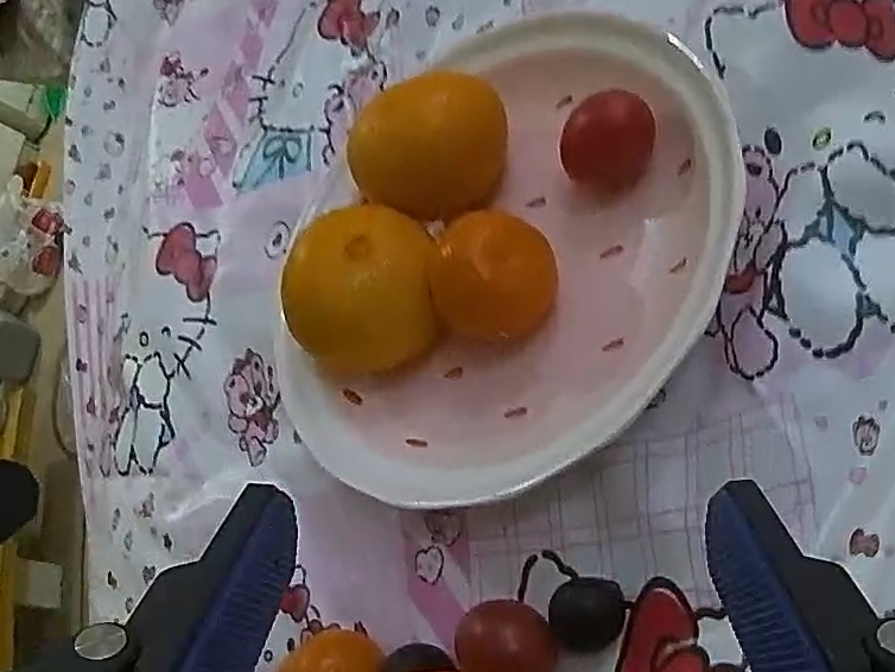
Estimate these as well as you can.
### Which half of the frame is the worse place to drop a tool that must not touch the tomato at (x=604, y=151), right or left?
Right.

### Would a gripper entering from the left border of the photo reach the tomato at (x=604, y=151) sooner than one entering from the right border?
No.

